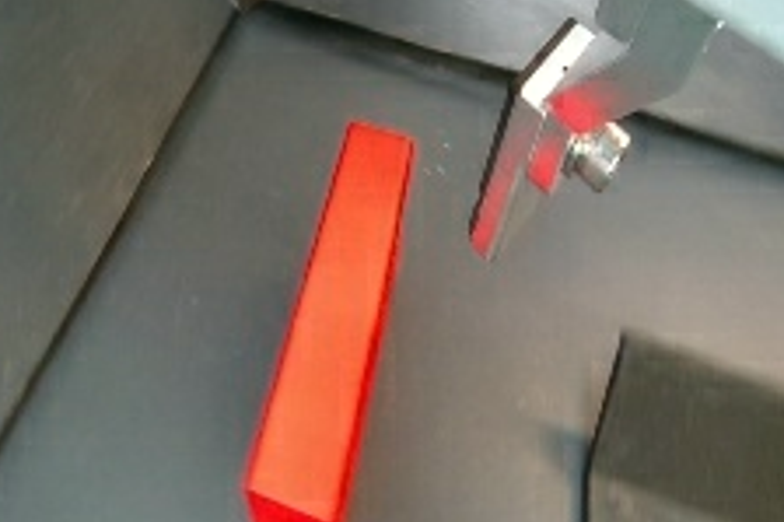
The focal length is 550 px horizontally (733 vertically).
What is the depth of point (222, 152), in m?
0.27
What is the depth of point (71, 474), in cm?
19.9
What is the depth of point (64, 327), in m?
0.23
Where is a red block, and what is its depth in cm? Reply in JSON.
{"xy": [309, 432], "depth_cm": 14.4}
